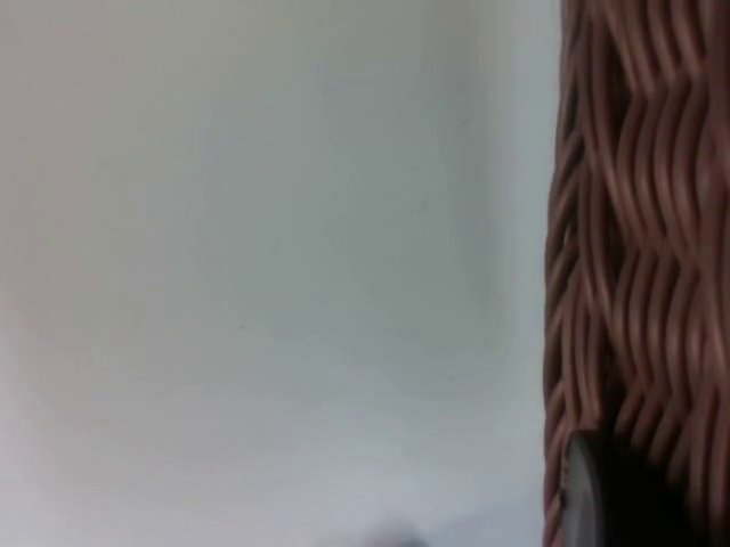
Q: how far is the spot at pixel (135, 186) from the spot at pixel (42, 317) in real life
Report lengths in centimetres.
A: 6.7 cm
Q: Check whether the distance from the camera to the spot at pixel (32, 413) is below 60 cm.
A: Yep
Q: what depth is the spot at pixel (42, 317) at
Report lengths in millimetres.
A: 293 mm
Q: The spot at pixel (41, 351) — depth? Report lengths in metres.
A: 0.294 m
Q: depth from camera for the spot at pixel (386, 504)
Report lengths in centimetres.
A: 35.1 cm
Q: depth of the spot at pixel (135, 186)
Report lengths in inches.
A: 11.9 in
